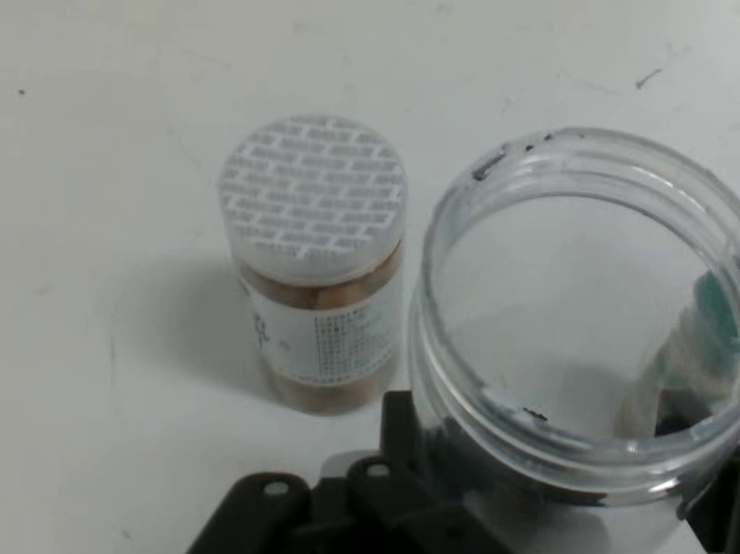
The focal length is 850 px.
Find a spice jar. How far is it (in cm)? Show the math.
Position in the image: (313, 185)
Opposite edges: (241, 283), (402, 244)
Size in the image = √((402 − 241)² + (283 − 244)²) = 166 px
Physical size ≈ 5.9 cm
Depth = focal length × physical size / size in the image = 850 × 5.9 / 166 = 30.2 cm
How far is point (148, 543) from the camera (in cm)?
34.3
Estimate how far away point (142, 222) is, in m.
0.425
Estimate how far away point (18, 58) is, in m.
0.481
